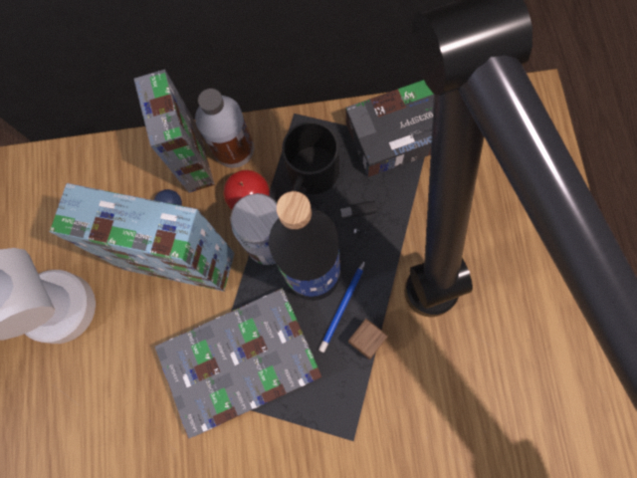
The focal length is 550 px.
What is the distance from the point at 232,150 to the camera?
774mm

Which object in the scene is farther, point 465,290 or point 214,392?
point 214,392

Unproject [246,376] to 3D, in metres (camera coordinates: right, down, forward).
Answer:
(-0.094, 0.180, 0.722)

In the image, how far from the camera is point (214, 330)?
74.0cm

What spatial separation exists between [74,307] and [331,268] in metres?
0.37

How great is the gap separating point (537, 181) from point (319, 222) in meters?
0.25

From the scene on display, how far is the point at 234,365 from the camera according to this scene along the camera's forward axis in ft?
2.38

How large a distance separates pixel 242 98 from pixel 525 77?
1.15 meters

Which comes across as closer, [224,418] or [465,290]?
[465,290]

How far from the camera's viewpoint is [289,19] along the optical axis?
3.760ft

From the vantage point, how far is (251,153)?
82.6 centimetres

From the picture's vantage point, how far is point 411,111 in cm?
78.2

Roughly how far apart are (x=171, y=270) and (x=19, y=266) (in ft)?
0.57

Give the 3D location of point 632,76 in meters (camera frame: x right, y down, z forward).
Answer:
(0.880, -0.456, 1.549)

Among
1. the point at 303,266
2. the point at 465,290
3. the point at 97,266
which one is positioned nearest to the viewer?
the point at 303,266

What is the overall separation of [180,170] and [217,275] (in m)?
0.15

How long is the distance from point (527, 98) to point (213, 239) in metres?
0.43

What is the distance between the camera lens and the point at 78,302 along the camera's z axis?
0.75 meters

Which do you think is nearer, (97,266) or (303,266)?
(303,266)

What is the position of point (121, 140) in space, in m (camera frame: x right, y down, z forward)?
(-0.303, -0.151, 0.851)

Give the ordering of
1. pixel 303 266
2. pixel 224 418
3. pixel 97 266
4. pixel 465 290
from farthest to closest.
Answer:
pixel 97 266 → pixel 224 418 → pixel 465 290 → pixel 303 266

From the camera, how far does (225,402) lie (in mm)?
715

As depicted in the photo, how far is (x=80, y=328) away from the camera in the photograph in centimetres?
75.8
